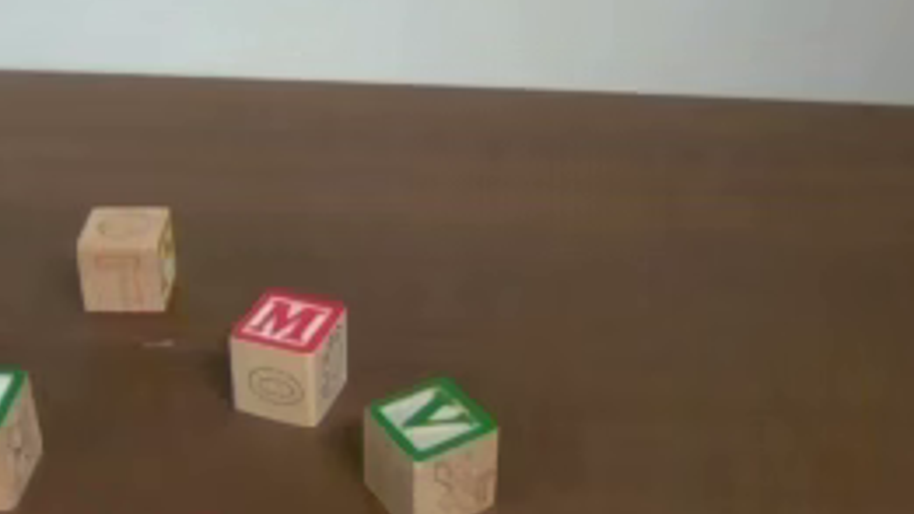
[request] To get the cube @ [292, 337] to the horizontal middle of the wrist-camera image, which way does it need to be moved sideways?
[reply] Right.
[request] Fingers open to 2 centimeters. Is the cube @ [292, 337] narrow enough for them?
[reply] Nope.
